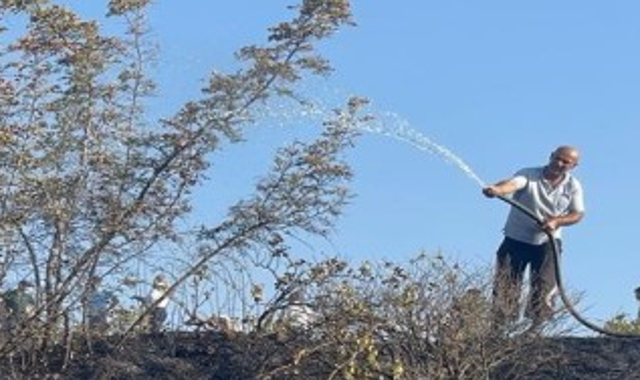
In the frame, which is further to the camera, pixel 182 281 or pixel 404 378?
pixel 182 281

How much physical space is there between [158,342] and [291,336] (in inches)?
35.6

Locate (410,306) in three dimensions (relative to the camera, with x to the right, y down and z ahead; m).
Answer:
(0.44, 0.57, 9.81)

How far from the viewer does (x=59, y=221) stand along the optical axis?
1089 centimetres

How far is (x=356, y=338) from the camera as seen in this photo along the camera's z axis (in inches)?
396

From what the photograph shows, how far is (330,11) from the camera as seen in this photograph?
11112mm

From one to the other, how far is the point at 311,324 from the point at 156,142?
1329 millimetres

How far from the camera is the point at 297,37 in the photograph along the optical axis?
11168mm

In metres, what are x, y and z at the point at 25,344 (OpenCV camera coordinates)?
(-1.62, 0.85, 11.26)

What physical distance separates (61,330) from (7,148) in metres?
1.45

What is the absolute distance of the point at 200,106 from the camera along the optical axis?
1112 centimetres

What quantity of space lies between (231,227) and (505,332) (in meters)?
1.89

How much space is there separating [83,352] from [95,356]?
89 millimetres

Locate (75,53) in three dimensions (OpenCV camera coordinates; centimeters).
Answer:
(-130, -73, 1087)

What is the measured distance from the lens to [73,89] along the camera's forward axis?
10.9 meters

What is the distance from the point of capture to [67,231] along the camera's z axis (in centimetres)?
1103

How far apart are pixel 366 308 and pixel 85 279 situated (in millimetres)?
1882

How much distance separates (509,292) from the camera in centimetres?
1038

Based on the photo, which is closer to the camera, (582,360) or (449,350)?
(449,350)

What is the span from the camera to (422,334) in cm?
985

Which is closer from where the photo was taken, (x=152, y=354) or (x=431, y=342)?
(x=431, y=342)
